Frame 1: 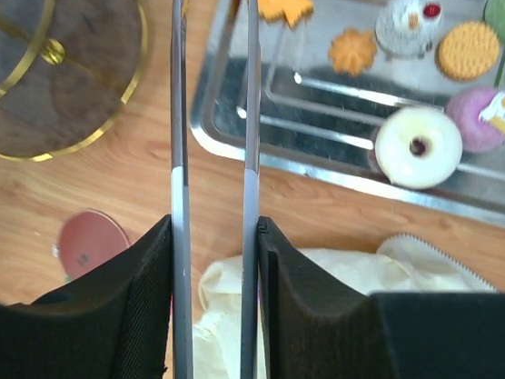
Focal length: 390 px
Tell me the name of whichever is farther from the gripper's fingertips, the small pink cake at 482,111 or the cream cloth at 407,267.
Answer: the small pink cake
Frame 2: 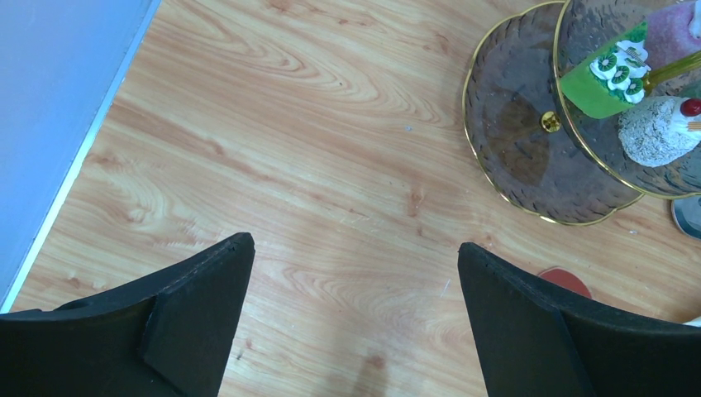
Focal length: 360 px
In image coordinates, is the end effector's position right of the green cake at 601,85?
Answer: no
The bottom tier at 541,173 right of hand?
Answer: yes
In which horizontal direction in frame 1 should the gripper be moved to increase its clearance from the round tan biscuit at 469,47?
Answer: left
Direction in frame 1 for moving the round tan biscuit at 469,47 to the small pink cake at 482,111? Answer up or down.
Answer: down
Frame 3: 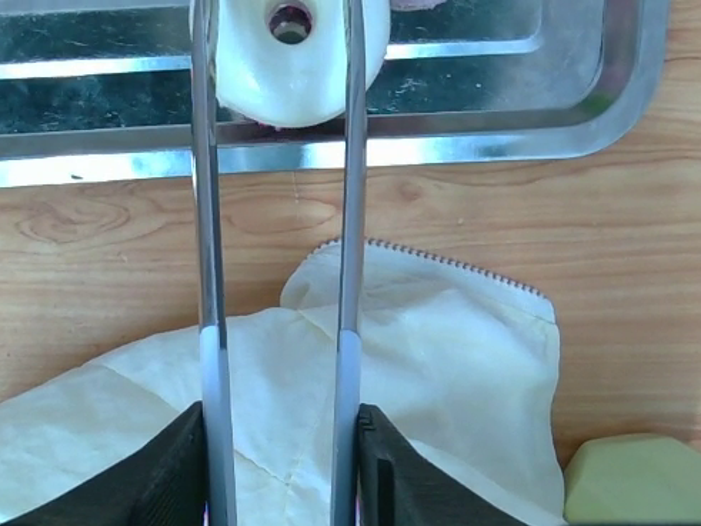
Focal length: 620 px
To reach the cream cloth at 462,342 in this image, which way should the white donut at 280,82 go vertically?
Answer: down
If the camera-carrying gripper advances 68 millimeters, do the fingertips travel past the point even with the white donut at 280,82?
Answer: no
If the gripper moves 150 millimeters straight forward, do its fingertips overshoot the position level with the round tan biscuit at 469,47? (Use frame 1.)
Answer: no
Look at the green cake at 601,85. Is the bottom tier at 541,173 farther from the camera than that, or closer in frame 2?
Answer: farther
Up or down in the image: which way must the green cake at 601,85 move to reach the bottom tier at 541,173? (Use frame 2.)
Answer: down
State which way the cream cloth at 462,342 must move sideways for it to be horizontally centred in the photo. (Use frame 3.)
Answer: left
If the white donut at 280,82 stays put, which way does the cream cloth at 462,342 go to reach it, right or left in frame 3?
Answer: left
